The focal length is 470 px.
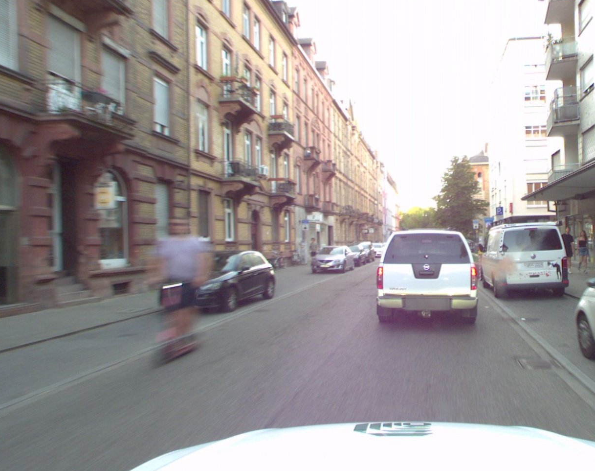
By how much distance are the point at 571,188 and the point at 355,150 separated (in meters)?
44.3

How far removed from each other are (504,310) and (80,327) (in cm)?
852

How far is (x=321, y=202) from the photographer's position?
136 feet

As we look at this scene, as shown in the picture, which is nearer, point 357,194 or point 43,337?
point 43,337

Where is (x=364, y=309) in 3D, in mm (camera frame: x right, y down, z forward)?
(1587, 1647, 10538)

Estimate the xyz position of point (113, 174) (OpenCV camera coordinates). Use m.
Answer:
(-5.47, -1.86, 16.13)

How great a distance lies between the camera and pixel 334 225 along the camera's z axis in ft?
151

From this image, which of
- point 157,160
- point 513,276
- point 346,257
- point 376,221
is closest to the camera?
point 513,276

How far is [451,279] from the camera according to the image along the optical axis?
24.8 feet

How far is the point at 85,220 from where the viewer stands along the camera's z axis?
14.2 m

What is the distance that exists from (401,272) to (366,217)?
5500 cm

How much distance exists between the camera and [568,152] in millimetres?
20860

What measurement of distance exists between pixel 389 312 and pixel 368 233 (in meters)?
64.0

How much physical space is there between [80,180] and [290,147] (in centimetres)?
1756

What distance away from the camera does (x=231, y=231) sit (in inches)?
949

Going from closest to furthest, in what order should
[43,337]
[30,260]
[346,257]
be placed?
[43,337] → [30,260] → [346,257]

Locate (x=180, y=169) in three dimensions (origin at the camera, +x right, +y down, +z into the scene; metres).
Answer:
(-4.15, -2.44, 19.07)

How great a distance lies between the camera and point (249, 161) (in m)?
26.3

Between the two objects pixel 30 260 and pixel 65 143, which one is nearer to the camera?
pixel 30 260

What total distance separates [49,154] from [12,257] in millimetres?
2500

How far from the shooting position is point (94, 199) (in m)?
14.4

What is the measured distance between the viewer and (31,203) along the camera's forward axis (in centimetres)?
1252
